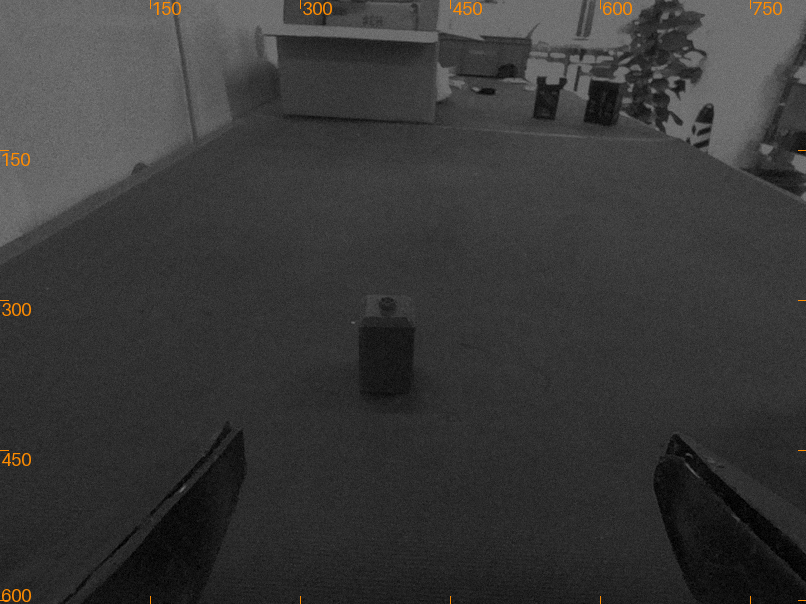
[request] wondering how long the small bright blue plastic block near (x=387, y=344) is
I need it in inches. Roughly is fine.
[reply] 3
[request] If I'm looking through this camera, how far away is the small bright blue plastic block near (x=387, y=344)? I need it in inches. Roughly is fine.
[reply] 16
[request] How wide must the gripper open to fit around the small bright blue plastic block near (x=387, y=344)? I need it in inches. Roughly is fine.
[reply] 2
